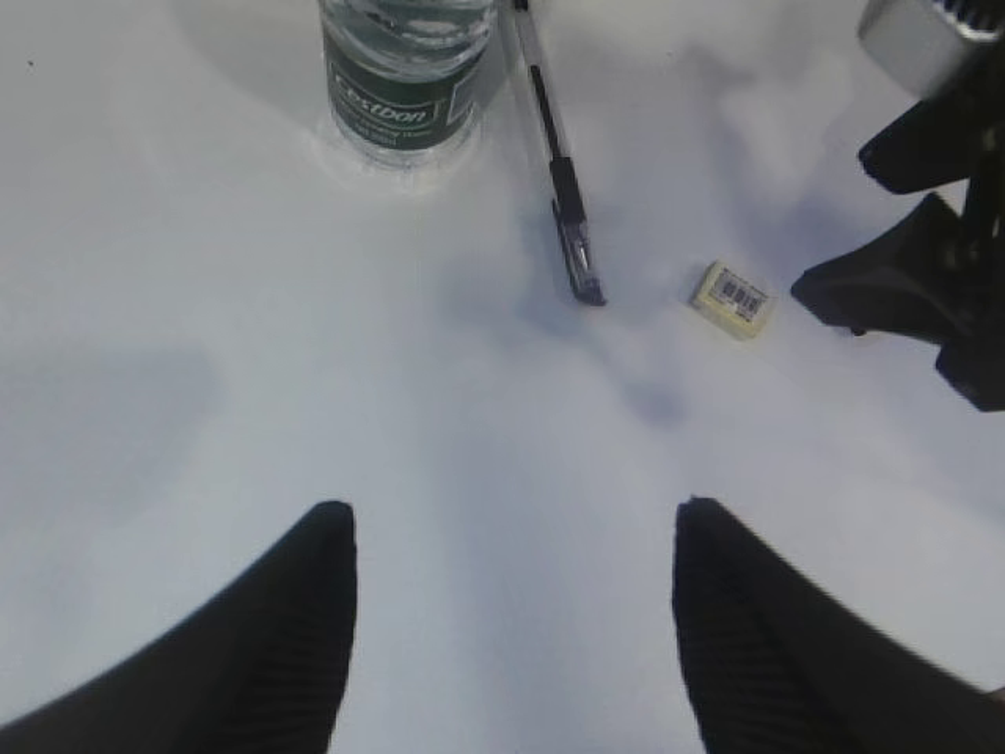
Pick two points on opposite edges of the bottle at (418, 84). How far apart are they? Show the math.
Real size ≈ 5.5 cm
Opposite edges: (328, 84), (475, 84)
Size in pixels = 475 - 328 = 147 px
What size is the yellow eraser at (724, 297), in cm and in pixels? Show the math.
Real size ≈ 3.3 cm
Opposite edges: (703, 283), (764, 324)
Size in pixels = sqrt((764 - 703)^2 + (324 - 283)^2) = 73 px
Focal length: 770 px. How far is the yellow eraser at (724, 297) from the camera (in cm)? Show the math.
Depth = focal length * real size / size in pixels = 770 * 3.3 / 73 = 34.8 cm
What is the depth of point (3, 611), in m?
0.283
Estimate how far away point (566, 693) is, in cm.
30.9
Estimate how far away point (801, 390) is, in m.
0.348
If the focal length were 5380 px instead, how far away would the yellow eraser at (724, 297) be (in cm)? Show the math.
Depth = focal length * real size / size in pixels = 5380 * 3.3 / 73 = 243.2 cm
